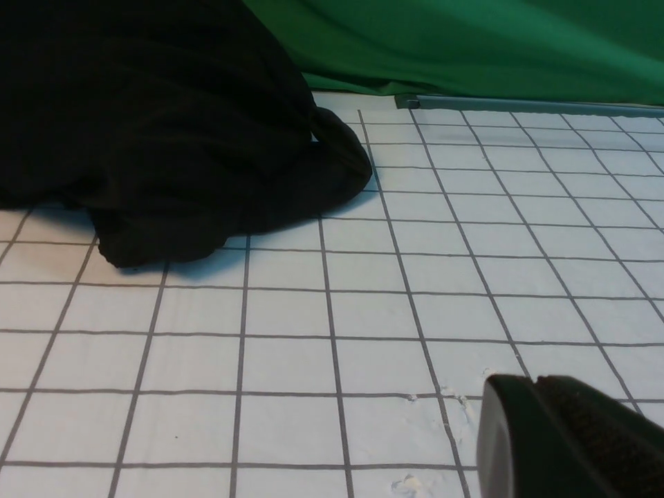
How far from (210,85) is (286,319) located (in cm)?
15.3

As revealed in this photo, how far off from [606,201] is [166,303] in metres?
0.329

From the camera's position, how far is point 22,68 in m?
0.354

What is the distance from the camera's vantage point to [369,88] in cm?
57.7

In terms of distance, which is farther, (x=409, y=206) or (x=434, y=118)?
(x=434, y=118)

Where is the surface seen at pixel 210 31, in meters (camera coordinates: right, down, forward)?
(-0.077, -0.139, 0.397)

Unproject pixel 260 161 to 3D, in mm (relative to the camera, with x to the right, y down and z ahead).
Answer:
(-43, -53, 377)

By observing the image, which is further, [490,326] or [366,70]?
[366,70]

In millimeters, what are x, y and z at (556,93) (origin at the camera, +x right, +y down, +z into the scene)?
(208, -144, 597)

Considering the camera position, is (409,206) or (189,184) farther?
(409,206)

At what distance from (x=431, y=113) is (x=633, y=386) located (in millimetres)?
323

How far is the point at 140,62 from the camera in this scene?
357 millimetres

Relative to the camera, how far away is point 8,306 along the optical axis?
318 mm

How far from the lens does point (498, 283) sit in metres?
0.376

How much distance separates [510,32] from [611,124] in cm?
13.7

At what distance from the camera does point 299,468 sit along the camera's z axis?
0.259 metres

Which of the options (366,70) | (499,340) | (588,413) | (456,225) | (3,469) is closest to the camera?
(588,413)

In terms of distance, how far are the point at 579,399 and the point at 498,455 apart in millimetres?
22

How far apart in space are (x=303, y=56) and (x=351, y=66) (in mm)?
43

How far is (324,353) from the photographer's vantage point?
0.314 meters

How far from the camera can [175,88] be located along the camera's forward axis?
1.166ft

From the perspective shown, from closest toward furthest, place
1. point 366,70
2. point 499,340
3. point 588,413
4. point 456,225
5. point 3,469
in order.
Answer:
point 588,413 < point 3,469 < point 499,340 < point 456,225 < point 366,70

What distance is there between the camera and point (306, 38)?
0.544 meters
